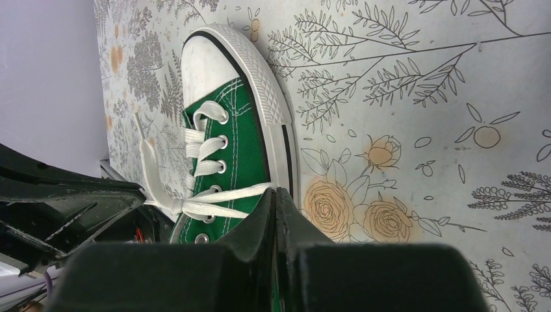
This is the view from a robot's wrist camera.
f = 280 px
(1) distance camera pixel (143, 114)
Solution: ~0.426 meters
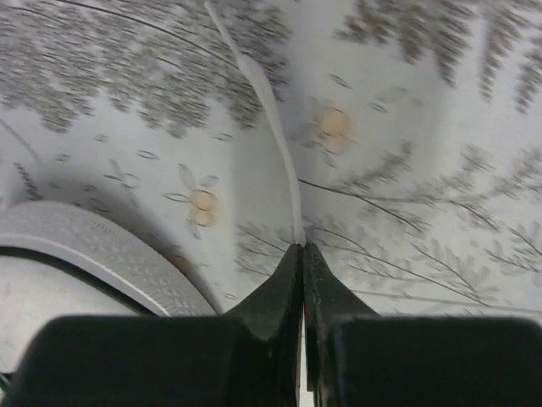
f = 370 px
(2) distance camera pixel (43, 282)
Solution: ~0.135 meters
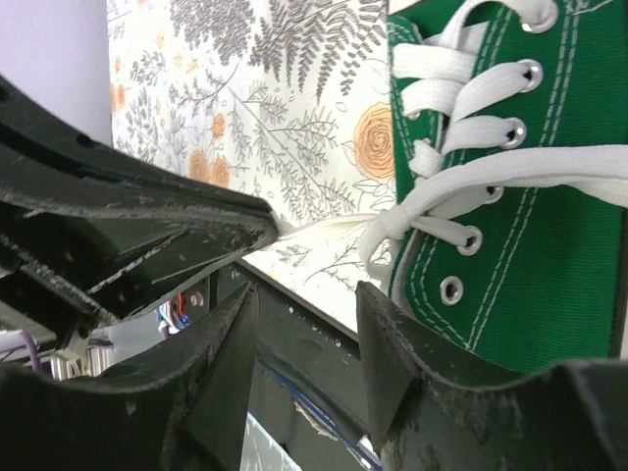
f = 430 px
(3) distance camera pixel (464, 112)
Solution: ~0.133 meters
